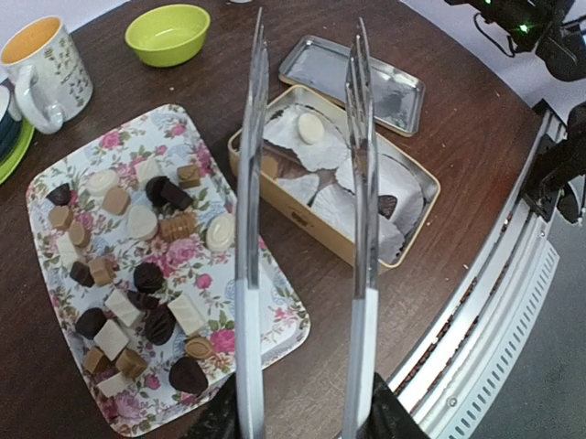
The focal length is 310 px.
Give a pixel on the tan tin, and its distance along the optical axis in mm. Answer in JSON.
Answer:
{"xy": [302, 220], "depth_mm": 288}

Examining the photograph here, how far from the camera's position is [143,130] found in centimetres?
31.3

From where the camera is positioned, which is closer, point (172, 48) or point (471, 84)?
point (172, 48)

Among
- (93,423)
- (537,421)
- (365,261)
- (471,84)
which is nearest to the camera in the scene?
(365,261)

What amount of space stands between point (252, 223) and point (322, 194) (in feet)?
0.78

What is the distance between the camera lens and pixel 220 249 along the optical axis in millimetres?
276

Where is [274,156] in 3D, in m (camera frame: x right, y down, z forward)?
(-0.027, -0.072, 0.305)

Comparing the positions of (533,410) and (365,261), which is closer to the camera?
(365,261)

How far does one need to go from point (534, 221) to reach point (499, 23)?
0.28 m

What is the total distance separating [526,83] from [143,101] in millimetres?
679

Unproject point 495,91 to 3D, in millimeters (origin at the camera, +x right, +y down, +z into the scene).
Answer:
(361, -253, 455)

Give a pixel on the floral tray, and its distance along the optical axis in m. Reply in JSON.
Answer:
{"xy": [276, 312], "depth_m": 0.273}

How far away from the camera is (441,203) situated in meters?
0.34

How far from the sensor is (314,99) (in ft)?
1.04

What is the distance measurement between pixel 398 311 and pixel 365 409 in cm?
24.2

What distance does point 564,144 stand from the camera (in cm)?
33.8

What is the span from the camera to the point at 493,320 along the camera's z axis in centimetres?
30.1

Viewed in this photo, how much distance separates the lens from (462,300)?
31.3 cm

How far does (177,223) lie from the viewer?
0.868ft
